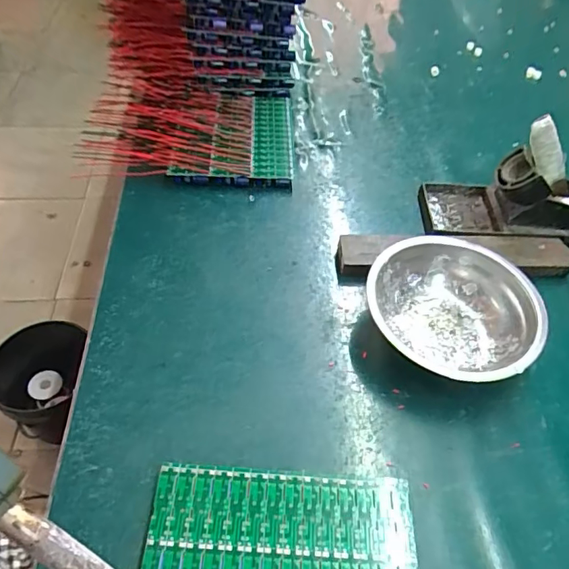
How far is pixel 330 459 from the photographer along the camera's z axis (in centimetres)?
31.9

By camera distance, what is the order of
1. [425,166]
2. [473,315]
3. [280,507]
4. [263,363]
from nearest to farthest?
1. [280,507]
2. [263,363]
3. [473,315]
4. [425,166]

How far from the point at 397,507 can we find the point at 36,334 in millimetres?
884

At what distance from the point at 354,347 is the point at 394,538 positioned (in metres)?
0.137

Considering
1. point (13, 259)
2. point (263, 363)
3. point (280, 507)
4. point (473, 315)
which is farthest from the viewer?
point (13, 259)

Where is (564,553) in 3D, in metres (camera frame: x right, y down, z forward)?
(0.167, 0.160, 0.293)

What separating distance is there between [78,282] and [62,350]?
0.311 metres

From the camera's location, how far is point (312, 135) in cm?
54.7

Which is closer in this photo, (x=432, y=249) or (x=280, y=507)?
(x=280, y=507)

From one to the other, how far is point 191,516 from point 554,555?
0.216 m

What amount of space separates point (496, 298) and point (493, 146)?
228 millimetres

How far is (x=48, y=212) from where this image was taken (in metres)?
1.355

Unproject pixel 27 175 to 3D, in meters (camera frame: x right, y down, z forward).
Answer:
(-0.801, -0.339, 1.527)

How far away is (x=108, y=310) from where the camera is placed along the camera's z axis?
1.254ft

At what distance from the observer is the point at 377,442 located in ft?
1.082

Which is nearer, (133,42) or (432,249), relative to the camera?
(432,249)

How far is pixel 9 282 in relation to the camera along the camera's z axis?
122.7 cm

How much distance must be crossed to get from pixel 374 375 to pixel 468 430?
0.074 m

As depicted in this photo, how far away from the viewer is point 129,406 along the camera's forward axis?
33.3 centimetres

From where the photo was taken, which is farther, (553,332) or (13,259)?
(13,259)

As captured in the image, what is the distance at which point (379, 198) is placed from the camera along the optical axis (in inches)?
19.10

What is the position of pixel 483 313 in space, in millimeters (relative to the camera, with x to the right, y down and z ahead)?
(162, 24, 400)

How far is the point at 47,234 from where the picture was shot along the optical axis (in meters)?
1.322
